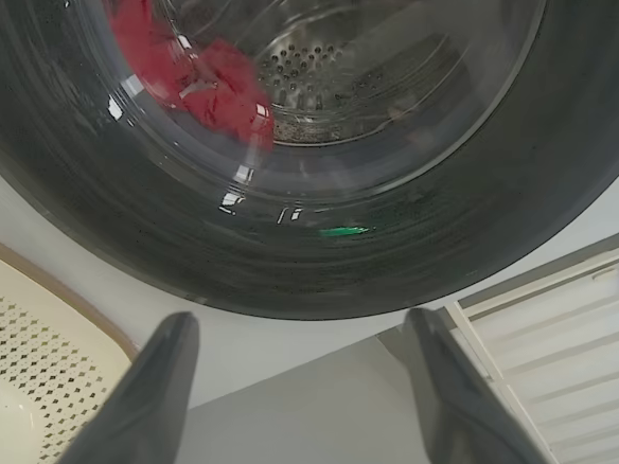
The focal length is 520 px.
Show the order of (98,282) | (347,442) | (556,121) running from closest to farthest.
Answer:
(556,121), (98,282), (347,442)

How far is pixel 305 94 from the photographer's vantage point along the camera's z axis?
17.75 inches

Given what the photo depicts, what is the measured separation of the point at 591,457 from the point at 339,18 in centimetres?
226.6

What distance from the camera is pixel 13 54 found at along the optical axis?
337 mm

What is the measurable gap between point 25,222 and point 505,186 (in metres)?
0.39

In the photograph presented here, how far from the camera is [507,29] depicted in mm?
350

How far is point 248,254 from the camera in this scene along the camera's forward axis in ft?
1.37

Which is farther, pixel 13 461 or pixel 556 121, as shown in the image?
pixel 13 461

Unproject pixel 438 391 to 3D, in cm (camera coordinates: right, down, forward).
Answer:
(2.0, 2.4, 7.7)

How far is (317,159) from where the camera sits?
1.455 feet

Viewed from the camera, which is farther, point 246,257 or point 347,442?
point 347,442

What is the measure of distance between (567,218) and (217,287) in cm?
27.3

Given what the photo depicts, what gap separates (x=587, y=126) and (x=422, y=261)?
147 millimetres

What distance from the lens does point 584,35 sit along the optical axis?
32.3 cm

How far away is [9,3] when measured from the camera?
32.4cm

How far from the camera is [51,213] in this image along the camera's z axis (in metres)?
0.39

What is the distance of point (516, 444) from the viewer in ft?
0.22

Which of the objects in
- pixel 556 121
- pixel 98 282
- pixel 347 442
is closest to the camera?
pixel 556 121

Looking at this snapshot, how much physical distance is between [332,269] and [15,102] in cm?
25.8

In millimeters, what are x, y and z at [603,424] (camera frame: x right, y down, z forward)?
(1137, 743, 1921)

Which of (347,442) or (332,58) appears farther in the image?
(347,442)

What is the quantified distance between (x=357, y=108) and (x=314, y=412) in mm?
796

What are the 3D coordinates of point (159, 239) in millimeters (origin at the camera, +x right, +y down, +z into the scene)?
(-118, 7, 405)
